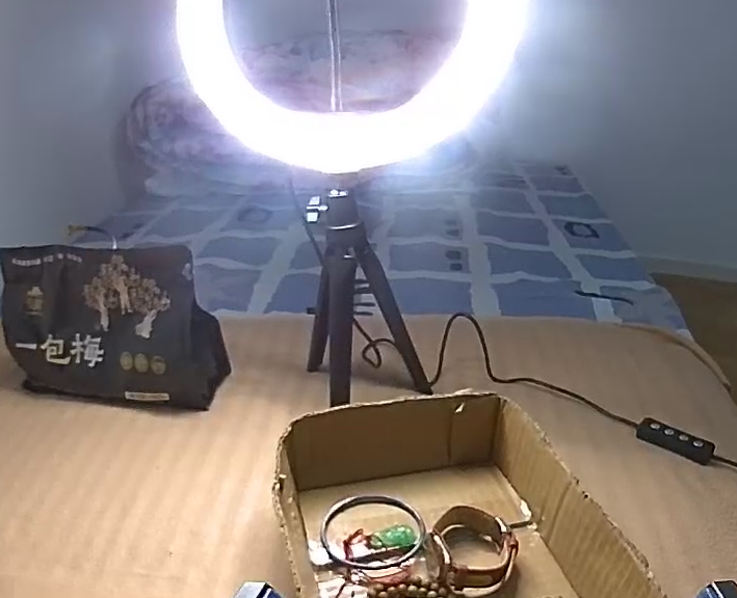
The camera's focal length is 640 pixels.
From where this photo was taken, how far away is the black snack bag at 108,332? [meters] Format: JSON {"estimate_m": 0.559}
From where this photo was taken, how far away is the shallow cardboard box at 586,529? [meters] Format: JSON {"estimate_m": 0.346}
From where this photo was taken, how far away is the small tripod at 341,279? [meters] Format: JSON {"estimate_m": 0.505}
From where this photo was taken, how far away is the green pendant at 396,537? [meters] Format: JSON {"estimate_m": 0.389}
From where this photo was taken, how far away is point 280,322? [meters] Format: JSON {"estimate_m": 0.711}
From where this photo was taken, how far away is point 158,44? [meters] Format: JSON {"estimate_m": 1.370}
